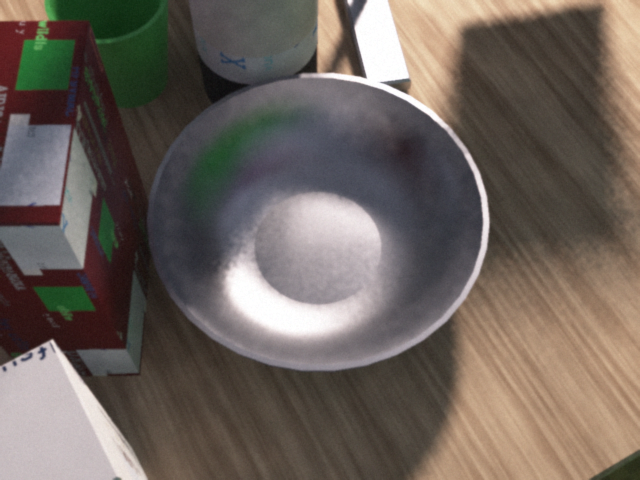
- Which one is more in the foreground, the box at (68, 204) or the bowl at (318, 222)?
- the box
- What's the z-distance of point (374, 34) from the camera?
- ~0.574 meters
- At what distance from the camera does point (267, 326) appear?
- ~0.477 meters
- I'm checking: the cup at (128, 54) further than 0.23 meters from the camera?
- yes
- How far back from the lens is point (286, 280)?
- ~0.498 meters
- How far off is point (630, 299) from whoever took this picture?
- ~0.499 meters
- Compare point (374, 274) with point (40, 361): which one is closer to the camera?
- point (40, 361)
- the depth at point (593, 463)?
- ~0.454 meters
